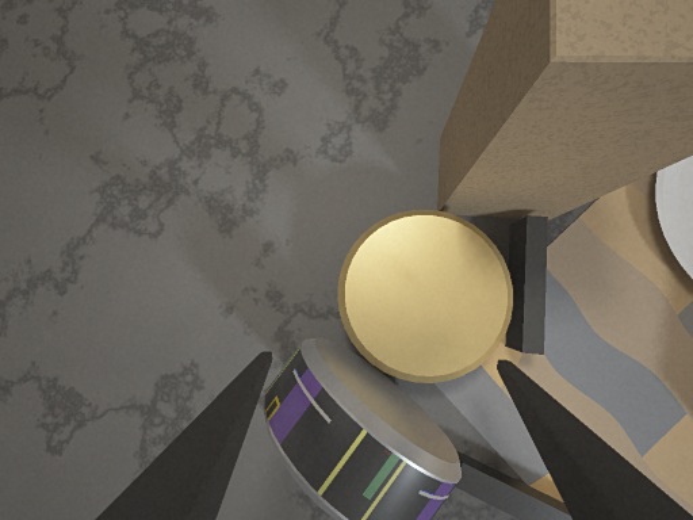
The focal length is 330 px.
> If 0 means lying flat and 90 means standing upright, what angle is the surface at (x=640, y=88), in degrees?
around 90 degrees
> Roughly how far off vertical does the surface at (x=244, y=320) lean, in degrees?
around 90 degrees
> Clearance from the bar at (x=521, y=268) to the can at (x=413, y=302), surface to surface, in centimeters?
around 0.9 cm
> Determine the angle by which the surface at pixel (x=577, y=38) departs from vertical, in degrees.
around 90 degrees
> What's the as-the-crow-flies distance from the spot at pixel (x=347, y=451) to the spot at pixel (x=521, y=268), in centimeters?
around 12.6 cm
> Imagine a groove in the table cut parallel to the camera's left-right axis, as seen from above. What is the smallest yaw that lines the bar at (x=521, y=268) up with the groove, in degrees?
around 85 degrees
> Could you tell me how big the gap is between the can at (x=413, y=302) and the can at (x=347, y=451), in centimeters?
around 0.5 cm
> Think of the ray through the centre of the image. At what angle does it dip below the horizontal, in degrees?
around 82 degrees
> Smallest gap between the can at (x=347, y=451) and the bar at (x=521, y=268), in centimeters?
around 5.5 cm
